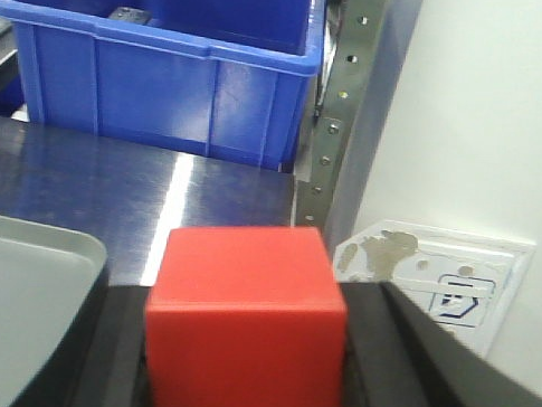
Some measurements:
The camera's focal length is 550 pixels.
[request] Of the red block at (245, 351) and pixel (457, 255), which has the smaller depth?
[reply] the red block at (245, 351)
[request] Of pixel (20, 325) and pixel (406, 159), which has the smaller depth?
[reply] pixel (20, 325)
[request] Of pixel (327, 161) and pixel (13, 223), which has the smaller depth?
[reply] pixel (13, 223)
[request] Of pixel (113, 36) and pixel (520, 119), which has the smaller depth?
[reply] pixel (113, 36)
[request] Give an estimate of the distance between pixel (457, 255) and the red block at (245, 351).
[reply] about 881 millimeters
